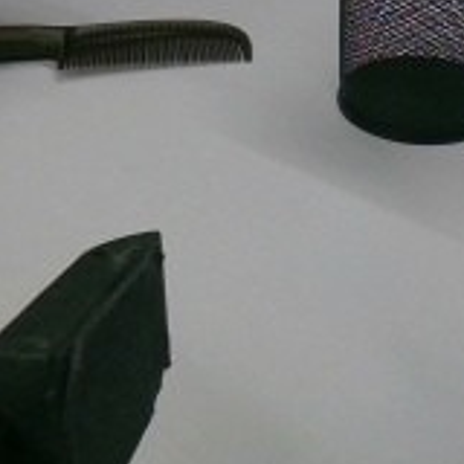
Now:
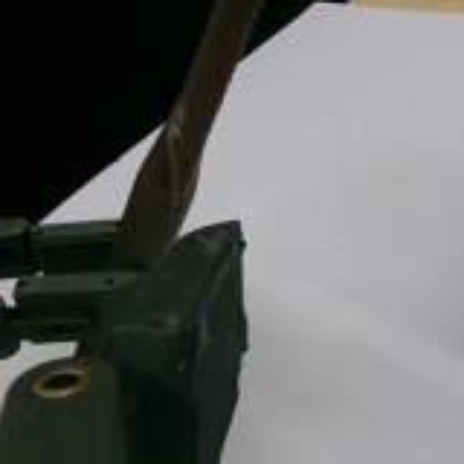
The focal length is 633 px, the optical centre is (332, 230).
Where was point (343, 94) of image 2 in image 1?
out of view
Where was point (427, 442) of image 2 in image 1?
[178, 182]
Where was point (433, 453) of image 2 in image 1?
[181, 189]
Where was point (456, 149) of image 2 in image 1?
[260, 18]
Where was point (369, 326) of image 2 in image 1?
[146, 111]
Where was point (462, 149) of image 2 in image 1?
[265, 19]
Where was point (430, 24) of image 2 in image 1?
out of view
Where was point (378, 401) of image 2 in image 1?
[139, 156]
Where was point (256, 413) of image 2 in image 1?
[13, 155]
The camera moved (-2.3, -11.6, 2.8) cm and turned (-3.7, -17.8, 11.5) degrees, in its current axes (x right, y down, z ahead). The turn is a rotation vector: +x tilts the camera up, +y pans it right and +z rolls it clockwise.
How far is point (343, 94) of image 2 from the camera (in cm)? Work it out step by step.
Match in image 1: out of view, so can't triangulate
Estimated depth: about 45.6 cm
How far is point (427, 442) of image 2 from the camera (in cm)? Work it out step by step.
Match in image 1: (178, 182)
Lens distortion: small
Corrected for the turn = (178, 182) rotated by (3.7, 17.8, -11.5) degrees = (366, 154)
Shift in y = 154 - 442 = -288 px
Pixels from centre = 154 - 230 = -76 px
Depth = (focal length * move down - pixels from centre * move ahead) / shift = (633 * (-11.6) - (-76) * 2.8) / (-288) = (-7342.8 - (-212.8)) / (-288) = -7130 / (-288) = 24.8 cm
